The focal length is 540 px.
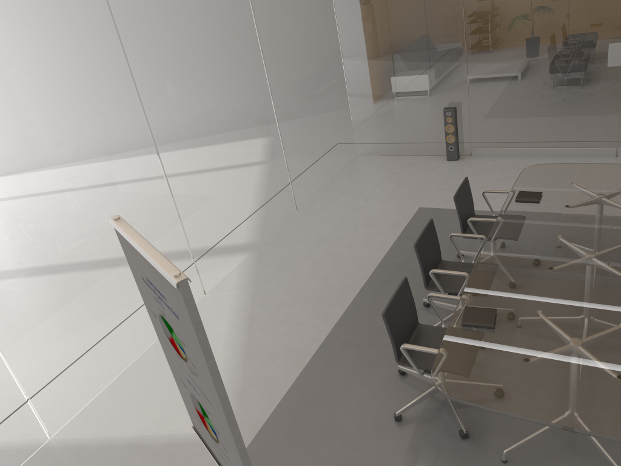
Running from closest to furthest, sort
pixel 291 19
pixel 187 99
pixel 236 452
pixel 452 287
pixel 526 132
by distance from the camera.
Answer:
pixel 236 452, pixel 452 287, pixel 187 99, pixel 291 19, pixel 526 132

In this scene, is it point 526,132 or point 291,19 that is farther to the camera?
point 526,132

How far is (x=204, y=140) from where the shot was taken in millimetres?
5212

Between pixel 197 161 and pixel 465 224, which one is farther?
pixel 197 161

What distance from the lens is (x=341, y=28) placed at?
23.9 ft

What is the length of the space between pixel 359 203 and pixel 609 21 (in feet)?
11.0

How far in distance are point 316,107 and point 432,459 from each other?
485 cm

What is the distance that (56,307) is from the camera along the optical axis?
3.97m

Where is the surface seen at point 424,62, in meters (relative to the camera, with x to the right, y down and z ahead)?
(1.48, -2.21, 6.98)

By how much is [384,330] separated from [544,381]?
5.91 ft

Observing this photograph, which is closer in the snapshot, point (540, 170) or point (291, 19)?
point (540, 170)

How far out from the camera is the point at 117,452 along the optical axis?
376 centimetres

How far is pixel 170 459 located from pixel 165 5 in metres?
3.65

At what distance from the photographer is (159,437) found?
381 cm

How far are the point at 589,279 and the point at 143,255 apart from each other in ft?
9.14

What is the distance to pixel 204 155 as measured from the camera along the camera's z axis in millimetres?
5230

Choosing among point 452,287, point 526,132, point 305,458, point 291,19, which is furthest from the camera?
point 526,132

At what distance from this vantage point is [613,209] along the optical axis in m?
3.99

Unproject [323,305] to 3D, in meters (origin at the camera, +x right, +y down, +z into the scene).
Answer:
(0.12, 0.65, 4.86)

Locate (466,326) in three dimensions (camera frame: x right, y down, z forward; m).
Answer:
(0.91, 0.54, 3.13)

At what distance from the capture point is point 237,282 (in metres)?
5.50

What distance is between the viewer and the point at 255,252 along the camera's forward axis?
6.00 metres

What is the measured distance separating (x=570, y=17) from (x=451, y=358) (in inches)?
189
